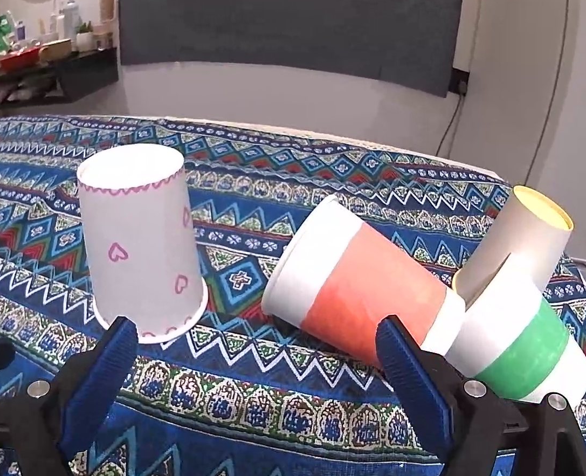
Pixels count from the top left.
**Question:** How far away does the patterned tablecloth seen at <253, 437> sit from the point where this was shot (millimeters)? Just the number.
**Answer:** 135

**Question:** how about the red-banded cup seen at <361, 281>, is it farther than 60 millimeters from the camera
Write 1 for yes and 0 for no.
**Answer:** 1

**Question:** depth from camera for the green-banded cup seen at <517, 347>
Report lengths in millimeters. Just the number.
**Answer:** 129

**Question:** Can you tell how far the white heart-print cup seen at <140, 249> is from the camera (millimeters)? Just the number.
**Answer:** 137

**Question:** Which is nearer in depth, pixel <226, 292> or pixel <386, 312>?
**Answer:** pixel <386, 312>

